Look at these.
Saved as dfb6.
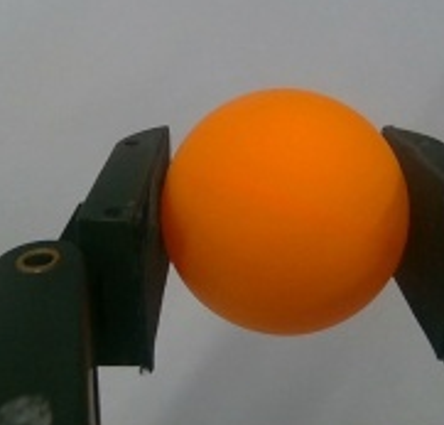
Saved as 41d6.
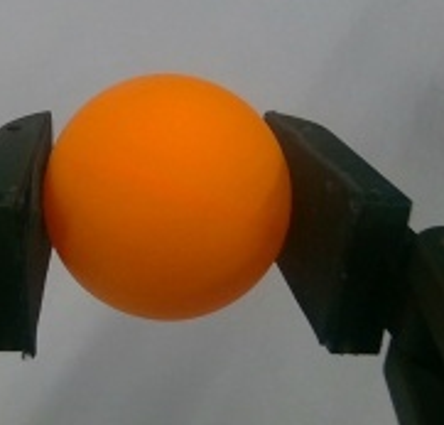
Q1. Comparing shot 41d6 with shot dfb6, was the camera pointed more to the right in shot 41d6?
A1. Yes

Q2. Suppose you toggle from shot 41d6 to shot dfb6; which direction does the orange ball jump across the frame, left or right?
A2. Right

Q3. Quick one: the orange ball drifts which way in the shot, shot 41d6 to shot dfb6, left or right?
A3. Right

